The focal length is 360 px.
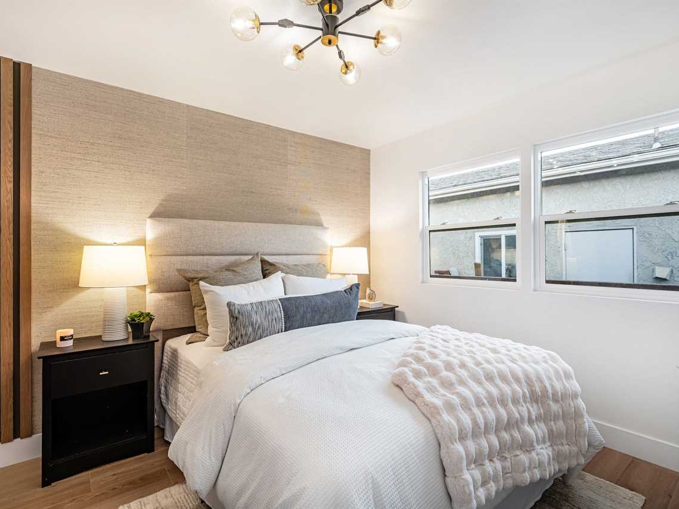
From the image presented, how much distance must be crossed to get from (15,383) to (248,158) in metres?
2.28

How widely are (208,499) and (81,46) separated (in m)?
2.50

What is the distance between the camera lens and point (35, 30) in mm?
1894

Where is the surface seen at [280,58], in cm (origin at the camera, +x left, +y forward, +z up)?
(32, 196, 107)

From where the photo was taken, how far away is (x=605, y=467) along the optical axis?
2.20m

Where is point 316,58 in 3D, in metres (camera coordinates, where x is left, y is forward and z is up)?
(0.15, 2.23, 1.21)

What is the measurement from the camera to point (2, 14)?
1.77m

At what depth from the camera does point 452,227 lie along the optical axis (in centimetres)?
347

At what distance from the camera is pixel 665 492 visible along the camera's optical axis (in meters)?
1.98

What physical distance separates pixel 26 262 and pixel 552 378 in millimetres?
3053

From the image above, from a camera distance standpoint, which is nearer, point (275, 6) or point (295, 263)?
point (275, 6)

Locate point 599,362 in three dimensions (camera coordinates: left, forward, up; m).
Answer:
(-1.74, 2.48, -0.73)

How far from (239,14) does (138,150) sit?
1517 millimetres

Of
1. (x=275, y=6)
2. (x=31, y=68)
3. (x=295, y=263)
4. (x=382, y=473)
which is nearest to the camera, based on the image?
(x=382, y=473)

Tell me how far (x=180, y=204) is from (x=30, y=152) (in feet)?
3.13

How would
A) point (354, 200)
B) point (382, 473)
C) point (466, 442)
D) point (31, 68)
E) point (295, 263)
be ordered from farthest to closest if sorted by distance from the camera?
point (354, 200) > point (295, 263) > point (31, 68) > point (466, 442) > point (382, 473)

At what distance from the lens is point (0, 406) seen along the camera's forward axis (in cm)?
214

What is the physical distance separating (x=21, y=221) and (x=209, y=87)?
1496 mm

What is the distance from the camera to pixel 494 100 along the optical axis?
9.57ft

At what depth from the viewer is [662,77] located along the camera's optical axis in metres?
2.24

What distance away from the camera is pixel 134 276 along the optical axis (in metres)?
2.26

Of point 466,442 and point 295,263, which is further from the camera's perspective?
point 295,263

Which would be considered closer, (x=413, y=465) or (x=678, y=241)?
(x=413, y=465)
